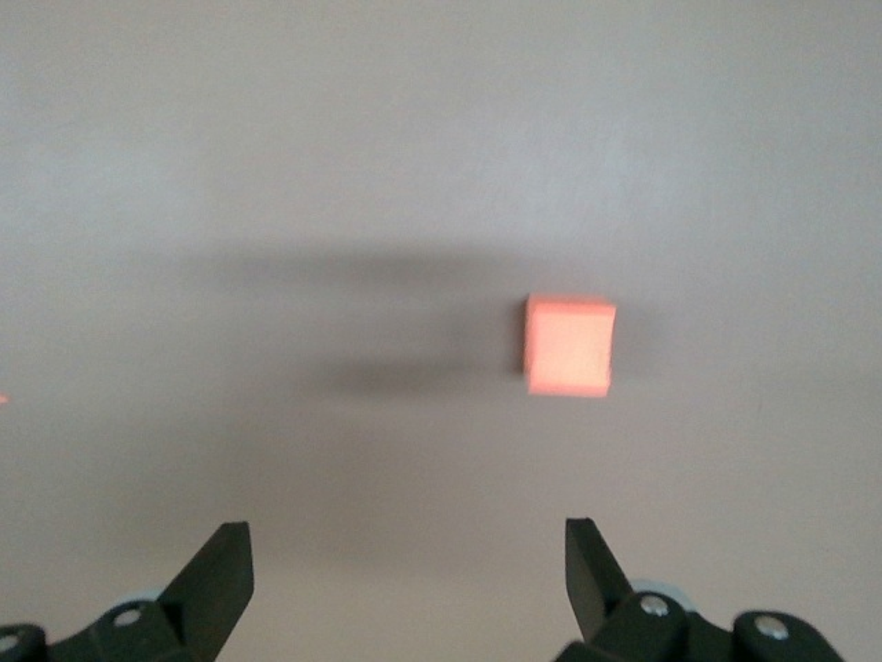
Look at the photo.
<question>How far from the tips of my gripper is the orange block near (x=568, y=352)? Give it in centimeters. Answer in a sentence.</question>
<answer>The straight-line distance between the gripper tips and the orange block near (x=568, y=352) is 27.0 centimeters.</answer>
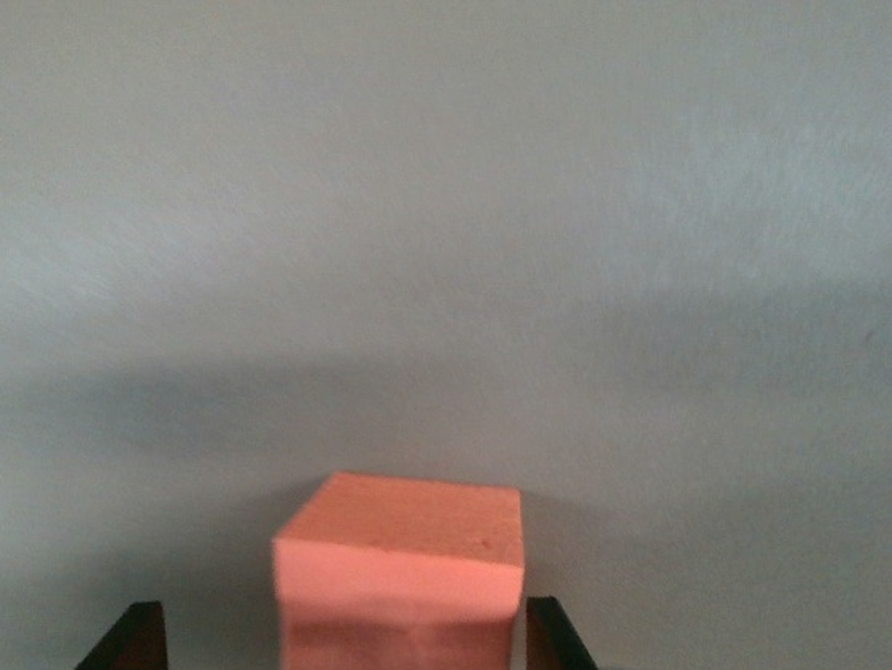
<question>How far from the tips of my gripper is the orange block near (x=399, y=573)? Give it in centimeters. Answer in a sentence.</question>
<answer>The straight-line distance between the gripper tips and the orange block near (x=399, y=573) is 3.1 centimeters.</answer>
